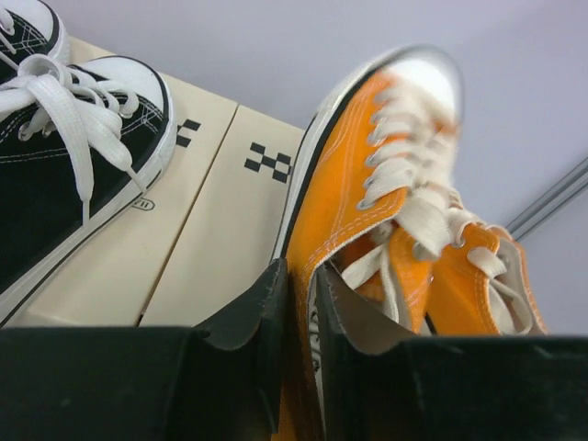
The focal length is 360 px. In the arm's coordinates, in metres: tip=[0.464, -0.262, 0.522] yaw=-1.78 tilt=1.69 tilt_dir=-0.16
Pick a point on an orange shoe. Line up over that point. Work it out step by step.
Orange shoe: at (480, 294)
Where the gripper would land: (300, 267)
Gap right in the picture ≈ 0.108 m
Gap up in the picture ≈ 0.020 m (as if seen from straight overhead; perspective puts the point's pixel below the landing spot)
Picture right, in the arm's axes = (cos(yaw), sin(yaw)) = (cos(-1.78), sin(-1.78)) = (-0.208, -0.978)
Picture up, in the arm's axes = (-sin(yaw), cos(yaw)) = (0.978, -0.208)
Move = gap right · picture right + gap up · picture up = 0.108 · (-0.208, -0.978) + 0.020 · (0.978, -0.208) = (-0.003, -0.110) m
New position = tip + move = (0.464, -0.262) + (-0.003, -0.110) = (0.461, -0.372) m
Length of the move = √((-0.003)² + (-0.110)²) = 0.110 m
Lined up before moving (within 0.02 m)? 0.110 ≥ 0.02, so no
